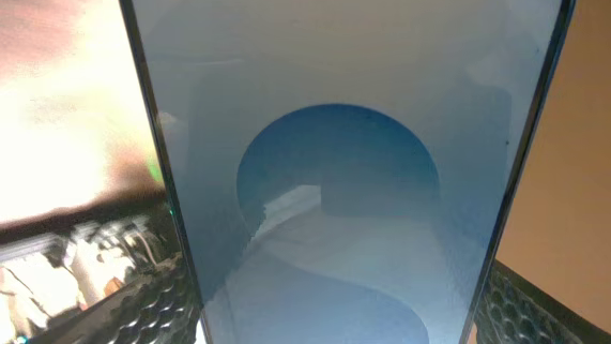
[request] How far am I from the phone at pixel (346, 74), measured at the fingertips? (Unit: millimeters)
[reply] About 58 mm.
